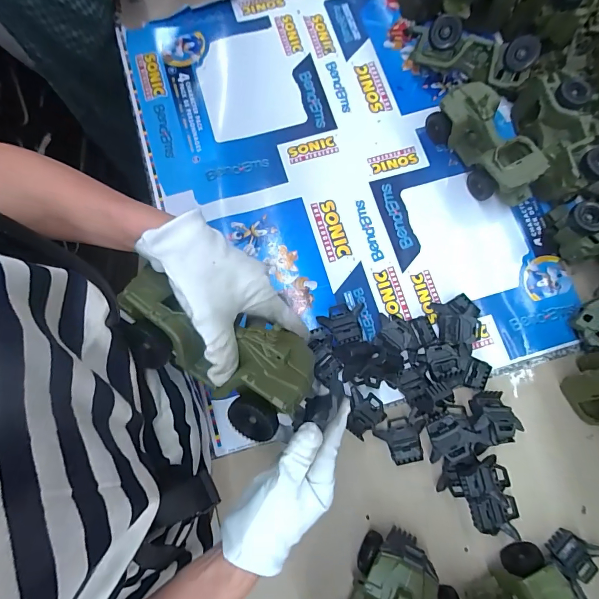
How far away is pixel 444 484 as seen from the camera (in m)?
0.48

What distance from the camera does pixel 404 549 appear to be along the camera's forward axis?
41.8cm

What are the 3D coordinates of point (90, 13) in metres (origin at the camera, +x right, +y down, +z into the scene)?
(-0.334, -0.456, 0.592)

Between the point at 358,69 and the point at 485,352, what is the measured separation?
1.631 ft

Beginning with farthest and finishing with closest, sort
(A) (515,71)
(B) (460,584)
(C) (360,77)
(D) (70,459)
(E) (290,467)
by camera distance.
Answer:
1. (C) (360,77)
2. (A) (515,71)
3. (B) (460,584)
4. (E) (290,467)
5. (D) (70,459)

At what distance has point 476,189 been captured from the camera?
548mm

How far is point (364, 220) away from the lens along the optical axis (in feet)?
1.85

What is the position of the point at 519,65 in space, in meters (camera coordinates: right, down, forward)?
(0.323, -0.343, 0.544)

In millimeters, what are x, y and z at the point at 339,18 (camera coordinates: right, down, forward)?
(69, -484, 639)

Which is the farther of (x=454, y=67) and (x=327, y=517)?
(x=454, y=67)

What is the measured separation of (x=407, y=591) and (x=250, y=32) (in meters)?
0.82

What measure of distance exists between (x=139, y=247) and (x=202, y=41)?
0.52 meters

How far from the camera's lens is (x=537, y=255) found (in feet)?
1.82

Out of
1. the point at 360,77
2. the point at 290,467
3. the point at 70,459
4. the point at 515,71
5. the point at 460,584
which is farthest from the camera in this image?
the point at 360,77

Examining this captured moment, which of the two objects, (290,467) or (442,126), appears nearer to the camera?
(290,467)

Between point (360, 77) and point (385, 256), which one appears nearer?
point (385, 256)

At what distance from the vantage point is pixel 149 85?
24.04 inches

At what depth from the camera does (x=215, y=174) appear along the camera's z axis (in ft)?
1.88

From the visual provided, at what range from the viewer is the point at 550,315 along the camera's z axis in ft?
1.75

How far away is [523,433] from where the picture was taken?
50.4 centimetres

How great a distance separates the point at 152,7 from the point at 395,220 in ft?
2.06

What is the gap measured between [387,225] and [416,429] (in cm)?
29.2

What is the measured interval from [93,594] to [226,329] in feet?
0.67
